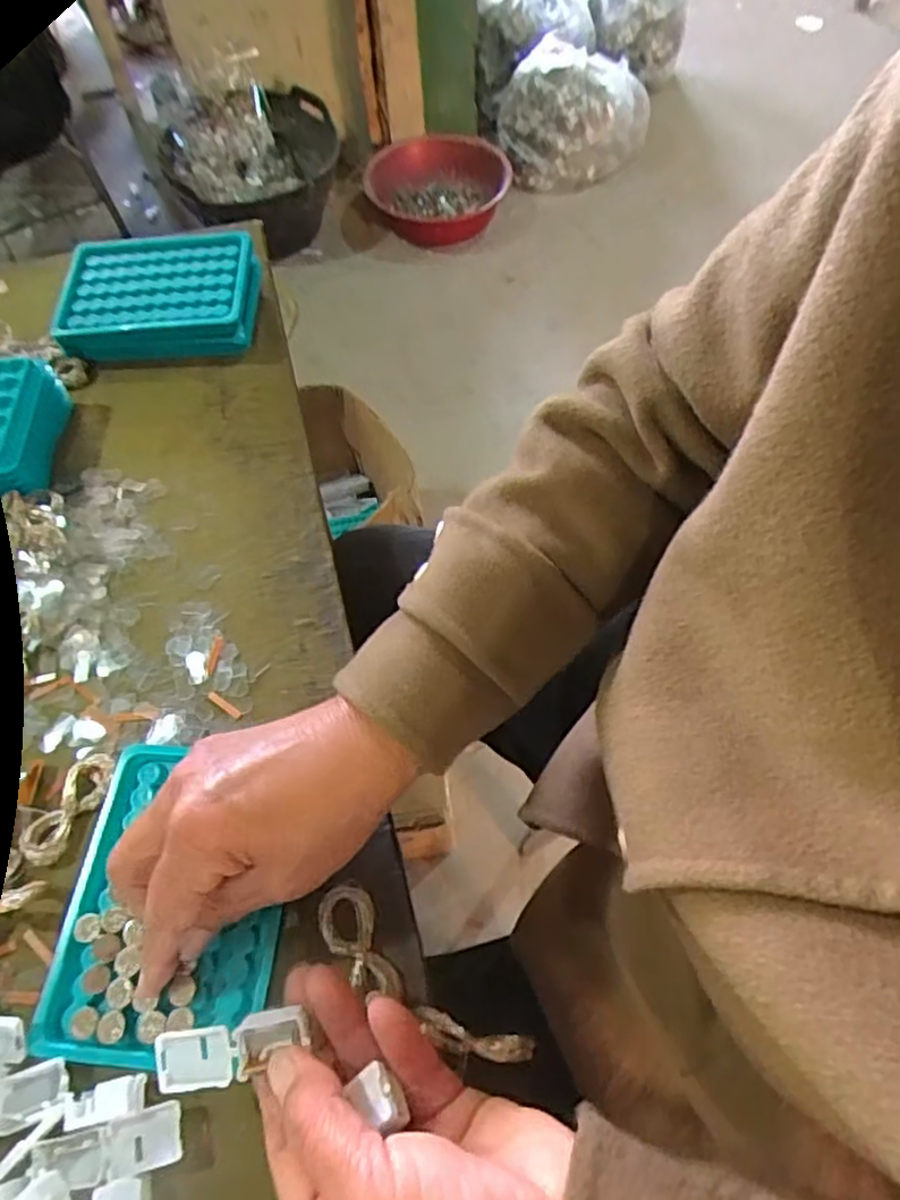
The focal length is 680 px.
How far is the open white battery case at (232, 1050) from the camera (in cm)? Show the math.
Endpoints: (156, 1069), (310, 1034)
Actual size ≈ 5.7 cm
Size in the image = √((310 - 156)² + (1069 - 1034)²) = 158 px
Distance = focal length · actual size / size in the image = 680 · 5.7 / 158 = 24.5 cm
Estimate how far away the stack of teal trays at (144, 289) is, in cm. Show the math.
Endpoints: (56, 304), (261, 293)
Actual size ≈ 14.9 cm
Size in the image = √((261 - 56)² + (304 - 293)²) = 205 px
Distance = focal length · actual size / size in the image = 680 · 14.9 / 205 = 49.4 cm
